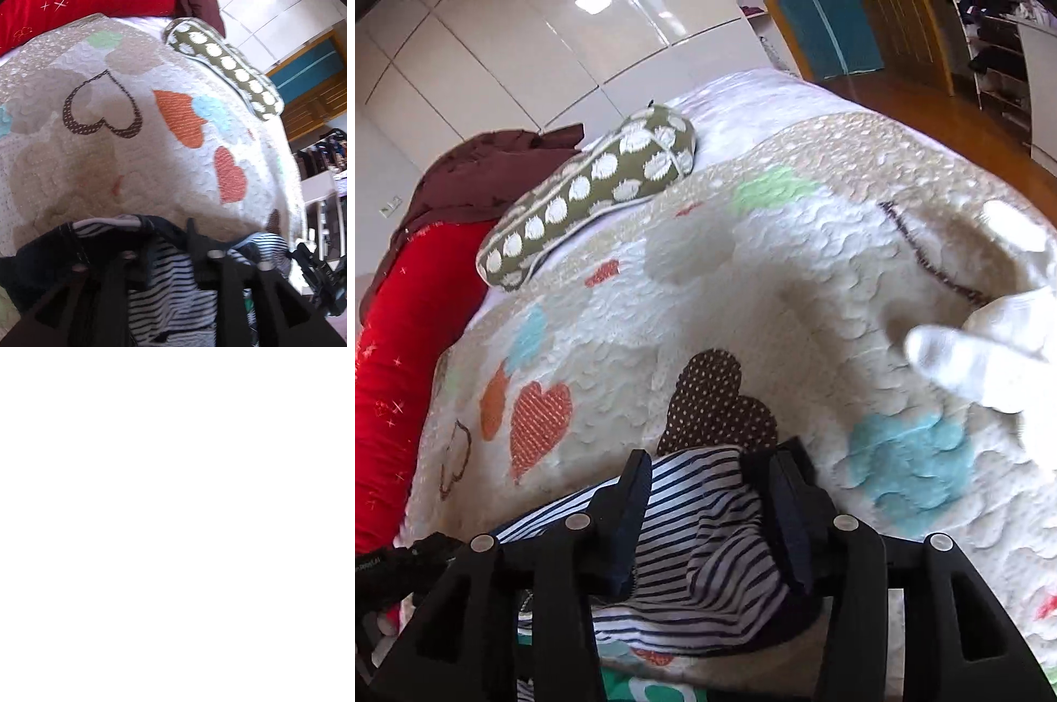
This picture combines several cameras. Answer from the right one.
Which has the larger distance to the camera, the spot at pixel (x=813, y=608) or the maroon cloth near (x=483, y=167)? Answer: maroon cloth near (x=483, y=167)
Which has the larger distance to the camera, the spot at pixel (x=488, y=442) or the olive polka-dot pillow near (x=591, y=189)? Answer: olive polka-dot pillow near (x=591, y=189)
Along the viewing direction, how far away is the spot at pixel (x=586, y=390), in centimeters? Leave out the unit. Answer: 24.1
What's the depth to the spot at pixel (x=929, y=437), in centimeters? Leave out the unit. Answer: 11.1
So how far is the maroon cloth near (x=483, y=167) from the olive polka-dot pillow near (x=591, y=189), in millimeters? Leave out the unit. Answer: 459
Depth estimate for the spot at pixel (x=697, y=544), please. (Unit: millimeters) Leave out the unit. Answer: 131
